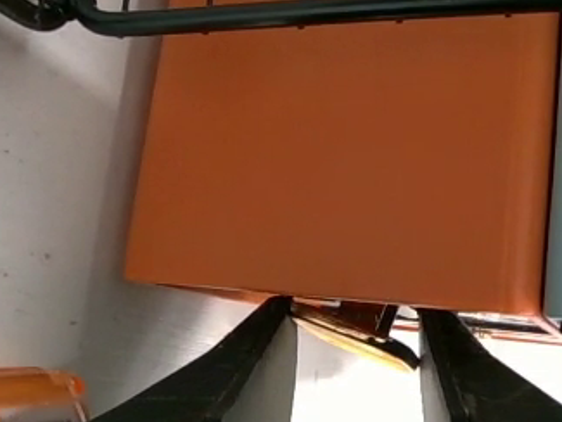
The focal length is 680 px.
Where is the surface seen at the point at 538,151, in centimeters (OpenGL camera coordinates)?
(3.7, 0.9, -9.3)

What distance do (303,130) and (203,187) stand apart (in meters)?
0.020

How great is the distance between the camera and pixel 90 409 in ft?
0.401

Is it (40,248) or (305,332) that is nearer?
(40,248)

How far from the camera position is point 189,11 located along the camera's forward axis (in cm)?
9.7

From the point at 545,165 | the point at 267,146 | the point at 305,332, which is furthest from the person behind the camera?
the point at 305,332

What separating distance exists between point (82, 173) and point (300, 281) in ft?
0.139

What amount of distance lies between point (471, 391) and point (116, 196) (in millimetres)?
73

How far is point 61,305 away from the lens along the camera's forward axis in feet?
0.382

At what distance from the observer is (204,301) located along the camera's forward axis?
0.504 feet

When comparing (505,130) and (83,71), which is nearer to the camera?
(505,130)

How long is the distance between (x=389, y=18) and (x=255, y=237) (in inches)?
1.65

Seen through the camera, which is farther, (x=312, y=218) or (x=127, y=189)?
(x=127, y=189)

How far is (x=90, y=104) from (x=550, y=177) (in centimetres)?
7.7

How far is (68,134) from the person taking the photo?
0.117 m

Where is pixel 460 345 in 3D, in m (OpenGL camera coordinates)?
(0.029, -0.022, -0.106)

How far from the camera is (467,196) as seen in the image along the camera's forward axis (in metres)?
0.096

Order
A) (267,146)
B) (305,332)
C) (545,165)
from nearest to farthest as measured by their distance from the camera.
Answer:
(545,165) < (267,146) < (305,332)

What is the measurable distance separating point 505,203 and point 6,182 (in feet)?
0.240

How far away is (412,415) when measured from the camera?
1.035 ft

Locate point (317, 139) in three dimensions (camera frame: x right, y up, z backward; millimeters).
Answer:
(6, 11, -110)

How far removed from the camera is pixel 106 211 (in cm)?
12.5

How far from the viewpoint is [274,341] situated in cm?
11.9
